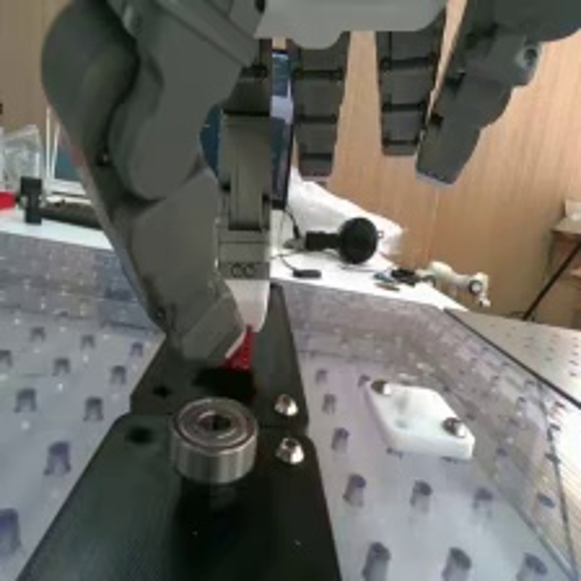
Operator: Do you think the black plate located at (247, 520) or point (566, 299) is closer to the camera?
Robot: The black plate located at (247, 520) sits closer.
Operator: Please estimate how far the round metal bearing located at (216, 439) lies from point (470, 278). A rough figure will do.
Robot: 281 cm or so.
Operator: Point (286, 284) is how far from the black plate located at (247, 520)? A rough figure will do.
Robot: Somewhere around 28 cm.
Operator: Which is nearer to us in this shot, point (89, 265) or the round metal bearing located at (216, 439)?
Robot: That would be the round metal bearing located at (216, 439).
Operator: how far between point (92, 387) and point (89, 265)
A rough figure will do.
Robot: That's roughly 18 cm.
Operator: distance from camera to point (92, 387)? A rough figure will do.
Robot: That's 15 cm.
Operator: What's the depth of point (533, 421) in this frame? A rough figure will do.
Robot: 19 cm, roughly.
